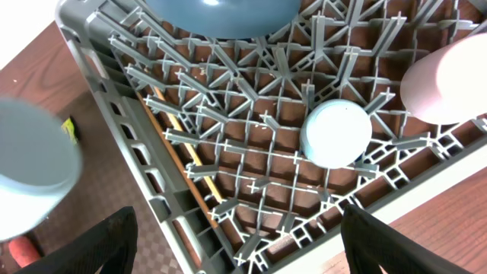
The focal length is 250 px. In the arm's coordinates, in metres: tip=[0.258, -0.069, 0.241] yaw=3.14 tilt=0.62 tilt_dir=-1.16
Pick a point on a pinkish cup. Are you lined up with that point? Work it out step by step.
Pinkish cup: at (444, 84)
Where the gripper would land if lowered straight down: (291, 187)
Gap right in the picture ≈ 0.127 m
Gap up in the picture ≈ 0.087 m
Picture right, in the arm's axes = (cos(yaw), sin(yaw)) = (cos(3.14), sin(3.14)) = (-1.000, 0.002)
Picture up, in the arm's axes = (-sin(yaw), cos(yaw)) = (-0.002, -1.000)
Move = gap right × picture right + gap up × picture up = 0.127 × (-1.000, 0.002) + 0.087 × (-0.002, -1.000) = (-0.127, -0.087) m
New position = tip + move = (0.258, -0.069) + (-0.127, -0.087) = (0.131, -0.156) m
Distance to move = √((-0.127)² + (-0.087)²) = 0.154 m
Lined up (within 0.02 m)? 0.154 ≥ 0.02, so no
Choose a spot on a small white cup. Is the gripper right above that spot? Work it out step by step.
Small white cup: at (335, 136)
Where the gripper would land if lowered straight down: (291, 187)
Gap right in the picture ≈ 0.048 m
Gap up in the picture ≈ 0.051 m
Picture right, in the arm's axes = (cos(yaw), sin(yaw)) = (cos(3.14), sin(3.14)) = (-1.000, 0.002)
Picture up, in the arm's axes = (-sin(yaw), cos(yaw)) = (-0.002, -1.000)
Move = gap right × picture right + gap up × picture up = 0.048 × (-1.000, 0.002) + 0.051 × (-0.002, -1.000) = (-0.048, -0.051) m
New position = tip + move = (0.258, -0.069) + (-0.048, -0.051) = (0.210, -0.120) m
Distance to move = √((-0.048)² + (-0.051)²) = 0.070 m
Lined up (within 0.02 m)? 0.070 ≥ 0.02, so no
